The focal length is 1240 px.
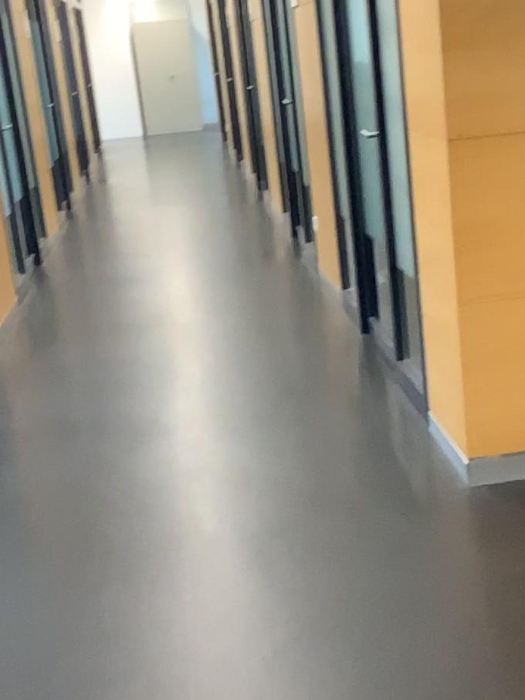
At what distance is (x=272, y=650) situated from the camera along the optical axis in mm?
2980

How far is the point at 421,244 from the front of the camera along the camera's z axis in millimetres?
3765

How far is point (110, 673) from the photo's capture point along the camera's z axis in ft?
9.69

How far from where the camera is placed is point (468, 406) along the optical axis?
152 inches

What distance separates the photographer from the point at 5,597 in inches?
136

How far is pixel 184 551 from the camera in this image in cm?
363

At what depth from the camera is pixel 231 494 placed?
406cm

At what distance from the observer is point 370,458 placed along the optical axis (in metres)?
4.26

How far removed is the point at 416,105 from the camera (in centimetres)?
362
